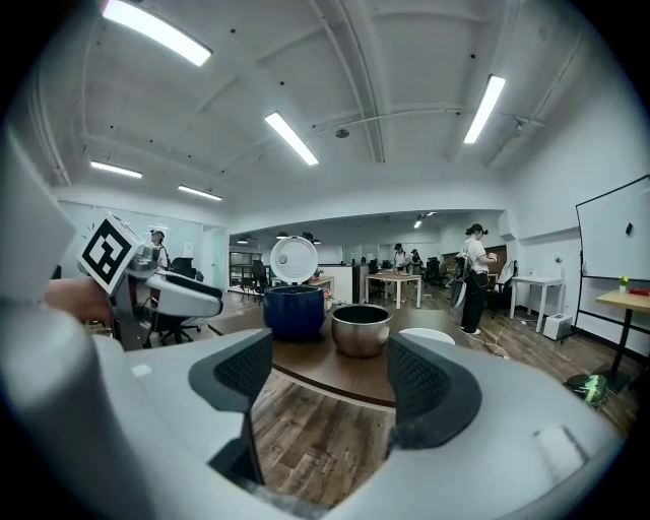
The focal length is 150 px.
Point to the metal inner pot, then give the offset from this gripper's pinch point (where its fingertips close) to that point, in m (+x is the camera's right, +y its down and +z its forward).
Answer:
(362,329), offset (0.110, 0.170, 0.339)

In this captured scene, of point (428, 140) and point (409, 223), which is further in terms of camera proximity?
point (409, 223)

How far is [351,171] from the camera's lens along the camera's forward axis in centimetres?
336.7

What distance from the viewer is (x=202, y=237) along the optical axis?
4375 millimetres

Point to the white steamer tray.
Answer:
(427, 336)

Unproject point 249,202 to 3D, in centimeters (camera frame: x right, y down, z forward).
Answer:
(-267.4, -185.4, 468.1)

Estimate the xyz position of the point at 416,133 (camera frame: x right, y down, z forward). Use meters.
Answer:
(1.637, -2.309, 2.158)

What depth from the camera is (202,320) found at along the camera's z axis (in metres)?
2.26

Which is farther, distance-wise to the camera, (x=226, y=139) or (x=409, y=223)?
(x=409, y=223)

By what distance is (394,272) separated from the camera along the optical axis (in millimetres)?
3852

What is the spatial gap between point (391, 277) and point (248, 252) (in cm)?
544.5

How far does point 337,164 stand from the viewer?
11.443 feet

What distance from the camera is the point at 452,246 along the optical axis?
14.867 ft

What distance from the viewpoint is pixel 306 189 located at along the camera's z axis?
12.557ft

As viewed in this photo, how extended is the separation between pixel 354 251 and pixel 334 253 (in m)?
0.80

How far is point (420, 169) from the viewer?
2.78 m

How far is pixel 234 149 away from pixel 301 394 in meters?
4.59

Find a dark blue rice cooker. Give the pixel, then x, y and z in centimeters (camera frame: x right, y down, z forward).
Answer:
(295,311), at (-13.4, 21.3, 58.4)

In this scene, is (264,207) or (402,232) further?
(402,232)

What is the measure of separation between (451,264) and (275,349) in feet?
21.24
